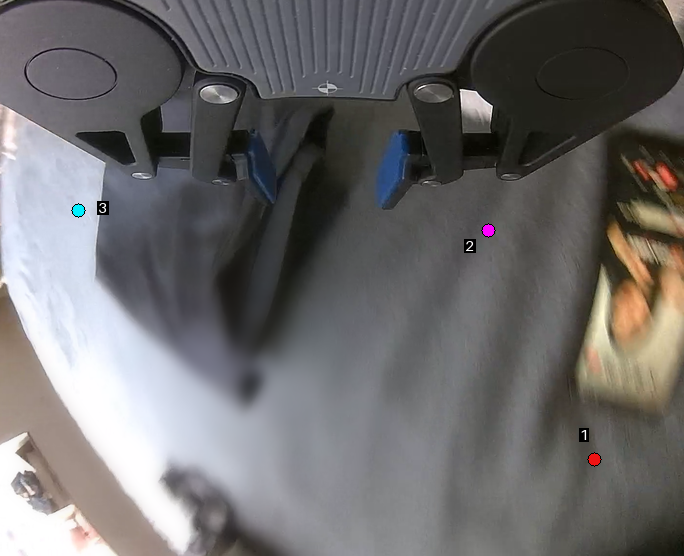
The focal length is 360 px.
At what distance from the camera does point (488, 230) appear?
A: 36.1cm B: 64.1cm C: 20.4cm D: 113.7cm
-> C
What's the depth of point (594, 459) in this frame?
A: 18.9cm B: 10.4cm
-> A
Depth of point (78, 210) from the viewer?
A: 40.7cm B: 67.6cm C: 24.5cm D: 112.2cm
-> A
